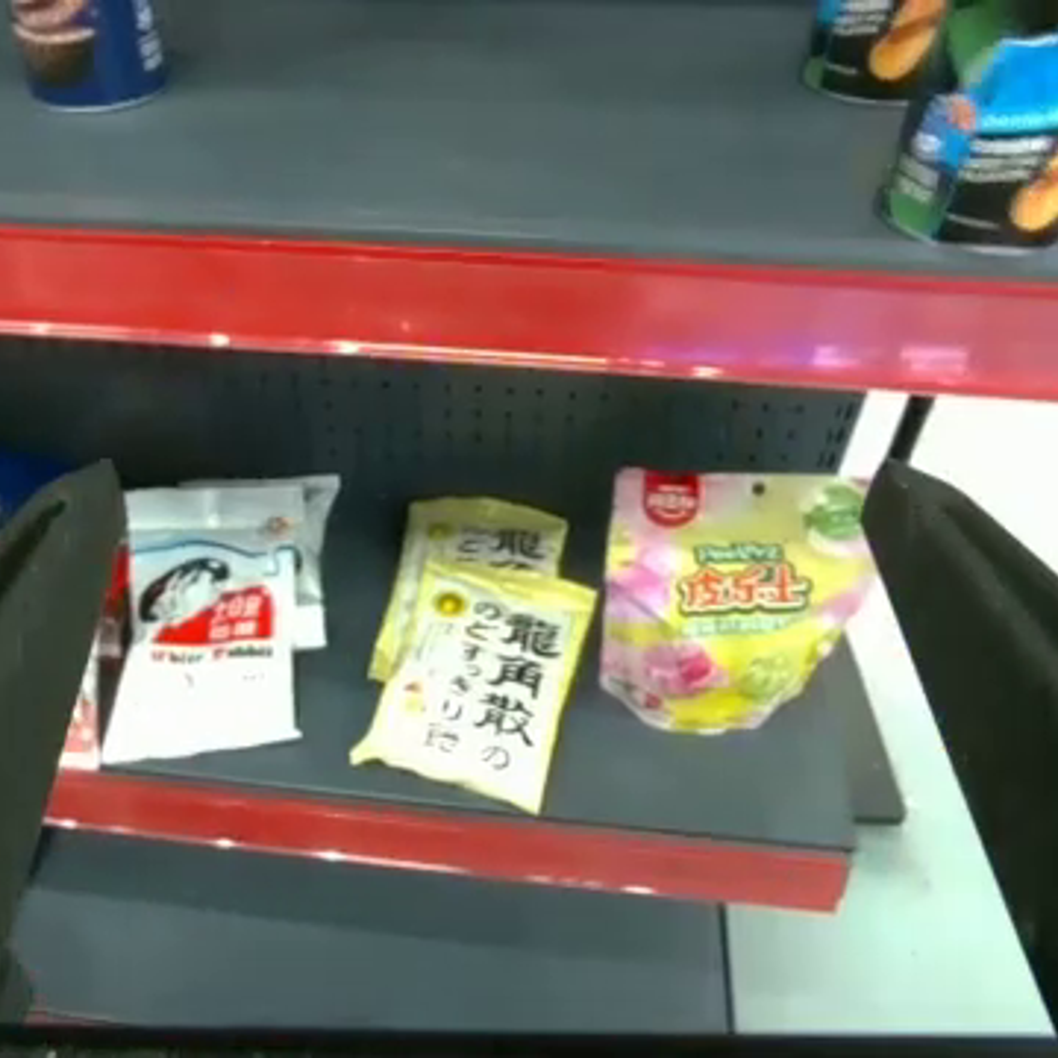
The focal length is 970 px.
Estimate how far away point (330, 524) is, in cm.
85.6
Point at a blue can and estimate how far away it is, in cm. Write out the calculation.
Position in the image: (101, 57)
Edge pixels: (22, 55), (163, 55)
Apparent span = 163 - 22 = 141 px
Actual span ≈ 6.3 cm
Depth = focal length · actual span / apparent span = 970 · 6.3 / 141 = 43.3 cm
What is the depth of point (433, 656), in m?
0.72
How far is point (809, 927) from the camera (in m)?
1.17
